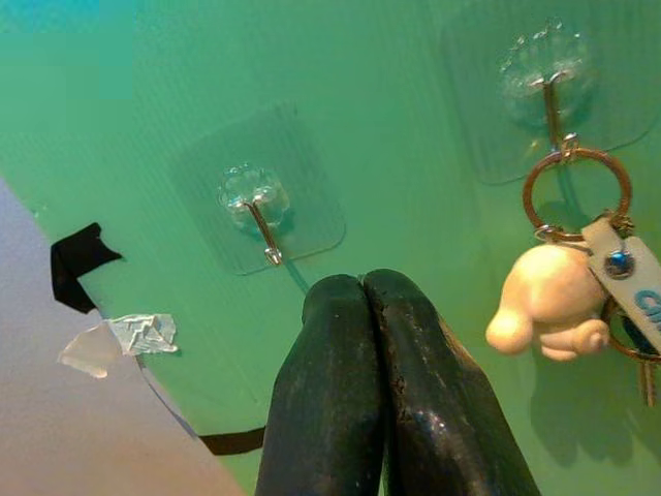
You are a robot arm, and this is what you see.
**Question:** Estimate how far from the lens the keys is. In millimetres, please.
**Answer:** approx. 137 millimetres

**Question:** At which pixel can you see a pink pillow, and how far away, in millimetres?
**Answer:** I don't see any pink pillow in this image.

